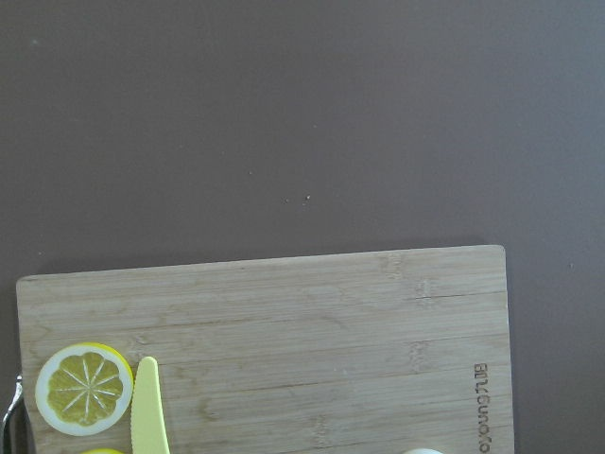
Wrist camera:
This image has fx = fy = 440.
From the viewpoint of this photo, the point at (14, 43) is 29 cm away.
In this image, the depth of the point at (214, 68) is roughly 31 cm.
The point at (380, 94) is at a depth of 32 cm.
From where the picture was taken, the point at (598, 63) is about 35 cm away.
